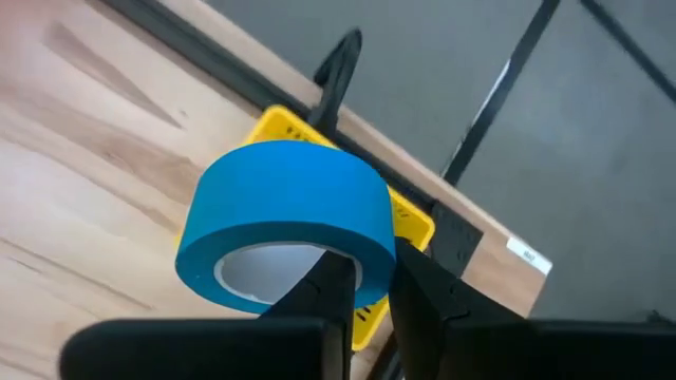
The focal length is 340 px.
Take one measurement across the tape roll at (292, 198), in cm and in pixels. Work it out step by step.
Actual span ≈ 5.3 cm
Opposite edges: (184, 232), (391, 219)
Span in pixels = √((391 - 184)² + (232 - 219)²) = 207 px
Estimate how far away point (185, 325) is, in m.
0.035
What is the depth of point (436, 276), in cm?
7.7
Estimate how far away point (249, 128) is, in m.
0.278
